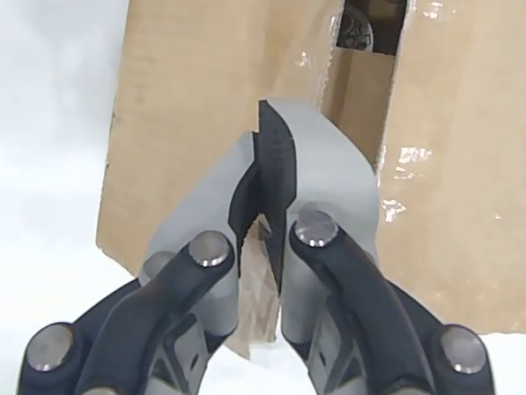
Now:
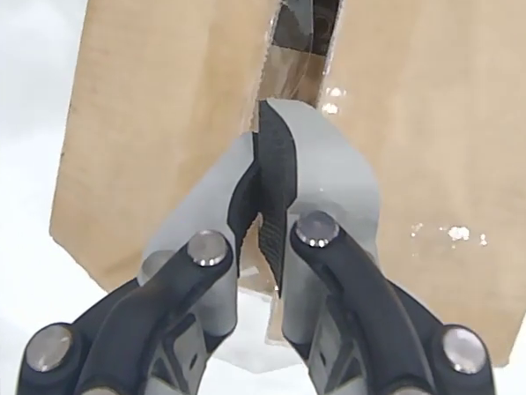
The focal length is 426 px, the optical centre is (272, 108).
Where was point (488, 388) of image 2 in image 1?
on the gripper
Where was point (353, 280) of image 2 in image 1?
on the gripper
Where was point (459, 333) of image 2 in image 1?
on the gripper
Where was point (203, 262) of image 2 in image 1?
on the gripper
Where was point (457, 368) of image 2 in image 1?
on the gripper
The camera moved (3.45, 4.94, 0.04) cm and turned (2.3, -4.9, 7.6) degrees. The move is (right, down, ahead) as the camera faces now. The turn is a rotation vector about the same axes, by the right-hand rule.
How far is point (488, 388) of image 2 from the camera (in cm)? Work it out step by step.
In image 1: it moves with the camera, so can't triangulate
Depth ≈ 6.2 cm
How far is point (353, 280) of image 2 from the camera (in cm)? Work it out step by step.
In image 1: it moves with the camera, so can't triangulate
Depth ≈ 7.5 cm
